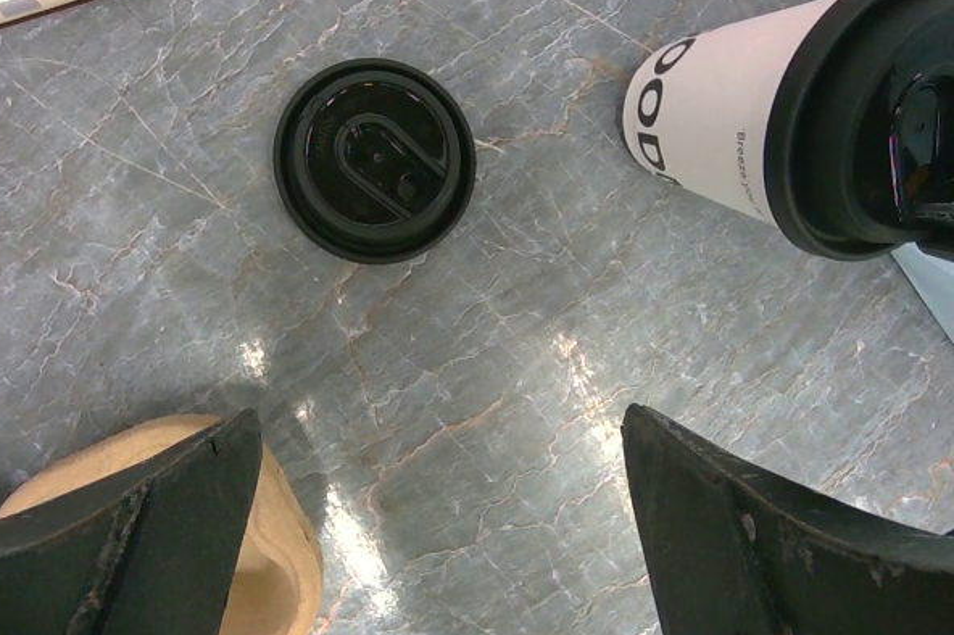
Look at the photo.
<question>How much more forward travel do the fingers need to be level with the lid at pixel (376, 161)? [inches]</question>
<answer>6.0</answer>
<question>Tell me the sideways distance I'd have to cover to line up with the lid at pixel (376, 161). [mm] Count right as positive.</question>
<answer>-29</answer>
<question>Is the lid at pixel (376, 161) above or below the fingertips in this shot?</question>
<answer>above</answer>
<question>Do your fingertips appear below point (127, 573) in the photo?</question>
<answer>no</answer>
